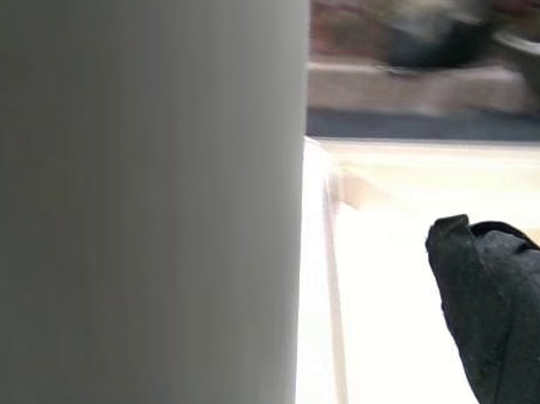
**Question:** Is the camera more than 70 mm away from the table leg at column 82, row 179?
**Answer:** no

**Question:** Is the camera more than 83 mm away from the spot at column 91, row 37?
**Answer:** no

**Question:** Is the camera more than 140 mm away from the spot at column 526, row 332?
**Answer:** no

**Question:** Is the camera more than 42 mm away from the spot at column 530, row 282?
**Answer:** yes

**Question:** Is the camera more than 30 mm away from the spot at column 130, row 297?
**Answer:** yes

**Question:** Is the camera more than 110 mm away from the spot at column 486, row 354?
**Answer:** no

